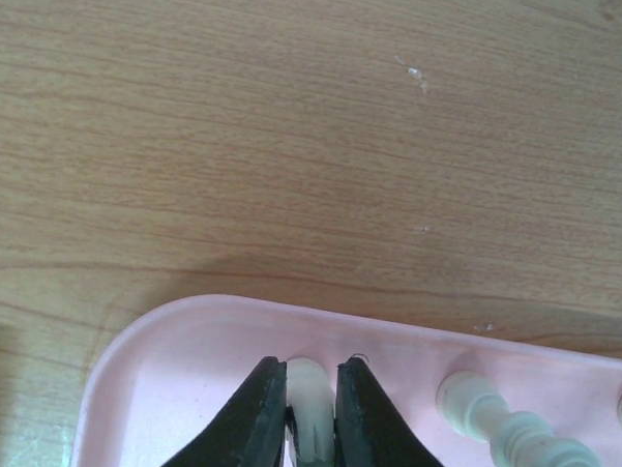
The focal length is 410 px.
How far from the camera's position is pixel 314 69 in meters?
0.12

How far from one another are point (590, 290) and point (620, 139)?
5.1 cm

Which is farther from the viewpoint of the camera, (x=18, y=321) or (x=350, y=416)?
(x=18, y=321)

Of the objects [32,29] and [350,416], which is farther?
[32,29]

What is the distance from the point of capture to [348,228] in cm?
12.4

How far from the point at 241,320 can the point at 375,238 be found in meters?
0.05

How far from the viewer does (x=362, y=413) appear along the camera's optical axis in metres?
0.07

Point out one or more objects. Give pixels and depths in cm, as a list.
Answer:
- tray (187, 319): 11.3 cm

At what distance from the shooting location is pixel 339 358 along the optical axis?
0.397 ft

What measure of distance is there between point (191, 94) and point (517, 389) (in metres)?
0.14

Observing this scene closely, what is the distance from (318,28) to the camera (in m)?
0.12

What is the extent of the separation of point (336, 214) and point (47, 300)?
0.09 meters

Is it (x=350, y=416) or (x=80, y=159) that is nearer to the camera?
(x=350, y=416)

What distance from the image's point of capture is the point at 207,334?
0.12m

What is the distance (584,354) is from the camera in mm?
125

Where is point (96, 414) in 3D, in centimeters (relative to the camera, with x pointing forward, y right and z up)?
(10.7, -5.7, -4.8)

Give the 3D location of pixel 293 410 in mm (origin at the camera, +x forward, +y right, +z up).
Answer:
(89, -4, -39)

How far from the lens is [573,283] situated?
0.437 feet
